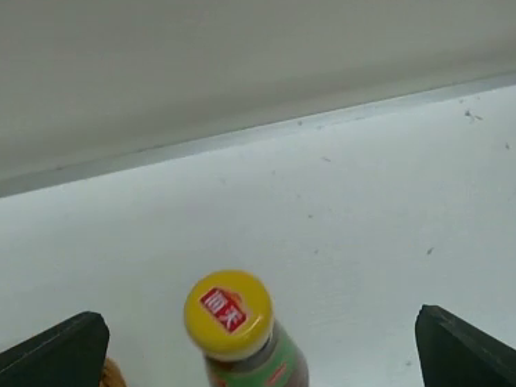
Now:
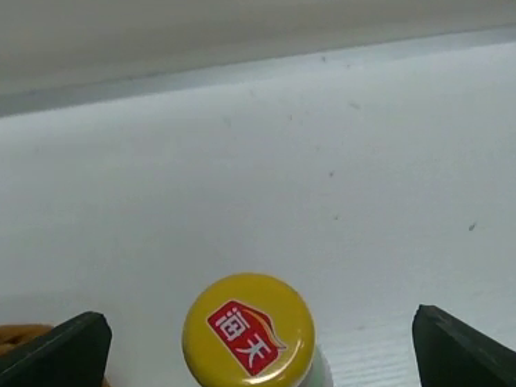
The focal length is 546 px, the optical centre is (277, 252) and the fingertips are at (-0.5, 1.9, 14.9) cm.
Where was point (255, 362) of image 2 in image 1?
[231, 325]
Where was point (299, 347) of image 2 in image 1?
[261, 314]
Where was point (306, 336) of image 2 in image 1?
[266, 311]
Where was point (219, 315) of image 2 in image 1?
[207, 297]
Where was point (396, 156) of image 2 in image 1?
[364, 198]
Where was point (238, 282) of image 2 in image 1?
[219, 276]
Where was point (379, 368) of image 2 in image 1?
[359, 372]
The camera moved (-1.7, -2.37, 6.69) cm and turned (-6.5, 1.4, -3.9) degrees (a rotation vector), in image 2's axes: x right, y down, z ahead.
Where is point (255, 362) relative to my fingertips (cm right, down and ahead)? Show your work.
Match in image 1: (231, 325)
Lens distortion: small
Without the rotation = (231, 325) rotated by (6.5, -1.4, 3.9) degrees = (215, 259)
Parallax in y = 259 − 362 = -103 px
Pixels from centre = 259 − 252 = 7 px
Depth = (focal length × move down − pixels from centre × move ahead) ÷ parallax = (546 × (-2.37) − 7 × 6.69) ÷ (-103) = (-1294.02 − 46.83) ÷ (-103) = -1340.85 ÷ (-103) = 13.0 cm
Right of the camera = (x − centre x) × depth ÷ focal length = (255 − 277) × 13.0 ÷ 546 = -0.5 cm
Down from the camera = (y − centre y) × depth ÷ focal length = (362 − 252) × 13.0 ÷ 546 = 2.6 cm
From the fingertips = (right, down, depth) − fingertips = (-0.5, 2.6, 13.0) − (-0.5, 1.9, 14.9) = (0.0, 0.7, -1.9) cm
If I closed now, would that point be between the fingertips? maybe
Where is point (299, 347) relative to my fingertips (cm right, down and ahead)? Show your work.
Match in image 1: (261, 314)
Lens distortion: small
Without the rotation = (261, 314) rotated by (6.5, -1.4, 3.9) degrees = (246, 250)
Parallax in y = 250 − 347 = -97 px
Pixels from centre = 250 − 252 = -2 px
Depth = (focal length × move down − pixels from centre × move ahead) ÷ parallax = (546 × (-2.37) − (-2) × 6.69) ÷ (-97) = (-1294.02 − (-13.38)) ÷ (-97) = -1280.64 ÷ (-97) = 13.2 cm
Right of the camera = (x − centre x) × depth ÷ focal length = (299 − 277) × 13.2 ÷ 546 = 0.5 cm
Down from the camera = (y − centre y) × depth ÷ focal length = (347 − 252) × 13.2 ÷ 546 = 2.3 cm
From the fingertips = (right, down, depth) − fingertips = (0.5, 2.3, 13.2) − (-0.5, 1.9, 14.9) = (1.0, 0.4, -1.7) cm
If I closed now, would that point be between the fingertips? maybe
